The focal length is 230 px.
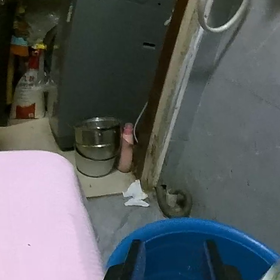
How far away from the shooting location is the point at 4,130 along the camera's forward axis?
1.307 meters

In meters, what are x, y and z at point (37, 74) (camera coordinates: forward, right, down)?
(1.423, -0.701, -0.469)

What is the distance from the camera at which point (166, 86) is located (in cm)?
85.7

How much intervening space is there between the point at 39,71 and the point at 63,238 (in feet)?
5.005

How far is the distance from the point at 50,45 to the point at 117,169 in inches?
40.28

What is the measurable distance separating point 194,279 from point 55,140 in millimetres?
1117

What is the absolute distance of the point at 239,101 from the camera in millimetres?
704

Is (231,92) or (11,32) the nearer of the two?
(231,92)

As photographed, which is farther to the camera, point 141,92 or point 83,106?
point 141,92

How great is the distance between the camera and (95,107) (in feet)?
3.729

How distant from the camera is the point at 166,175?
101.6 cm

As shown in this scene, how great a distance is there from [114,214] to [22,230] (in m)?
0.734

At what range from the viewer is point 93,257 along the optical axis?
15.8cm

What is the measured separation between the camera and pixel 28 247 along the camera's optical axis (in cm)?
15.2

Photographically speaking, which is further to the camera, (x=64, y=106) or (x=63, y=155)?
(x=63, y=155)

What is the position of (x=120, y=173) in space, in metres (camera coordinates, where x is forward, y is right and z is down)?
(1.100, -0.093, 0.158)

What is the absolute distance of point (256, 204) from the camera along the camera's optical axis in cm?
62.4

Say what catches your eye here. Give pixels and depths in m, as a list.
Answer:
- blue basin (192, 235): 0.318 m
- crumpled tissue (134, 194): 0.978 m
- pipe stub (176, 201): 0.939 m
- steel pot (97, 140): 0.969 m
